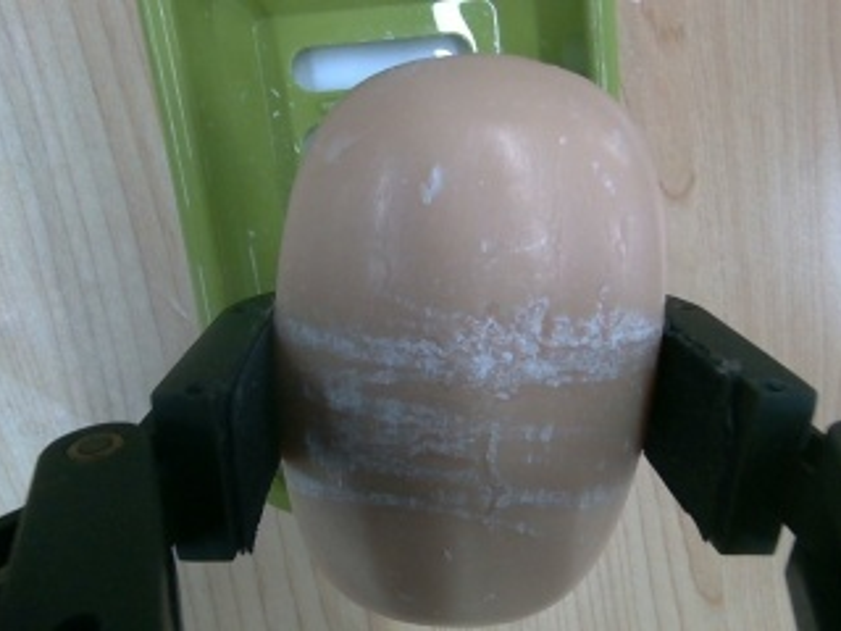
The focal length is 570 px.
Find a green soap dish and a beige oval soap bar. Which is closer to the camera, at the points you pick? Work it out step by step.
Green soap dish: pixel (256, 59), depth ≈ 12.3 cm
Beige oval soap bar: pixel (469, 303), depth ≈ 6.3 cm
Comparison: 6.3 < 12.3
Closer to the camera: beige oval soap bar
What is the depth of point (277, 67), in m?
0.125
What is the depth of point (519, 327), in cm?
6.4
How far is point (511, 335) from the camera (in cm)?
6.4
